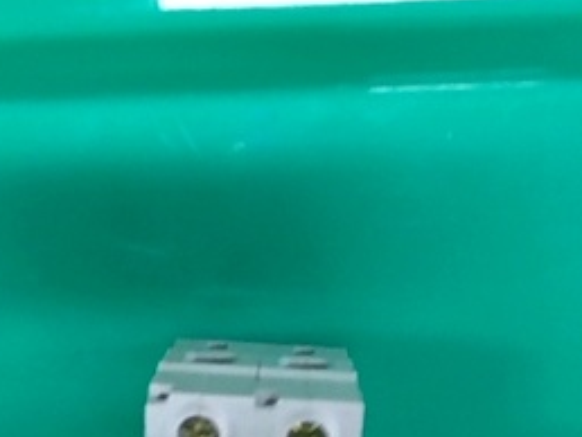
depth to the point at (382, 5): 14.5 centimeters.
the point at (111, 298) depth: 17.6 centimeters.
point-to-point distance the point at (84, 422)–the point at (233, 323): 3.8 centimeters.
the point at (84, 422) depth: 17.9 centimeters.
the point at (508, 314) / the point at (382, 5) distance: 6.9 centimeters.
camera depth of the point at (233, 323): 17.7 centimeters.
distance from camera to the point at (402, 226): 17.4 centimeters.
real distance the point at (441, 278) to the point at (402, 226): 1.3 centimeters.
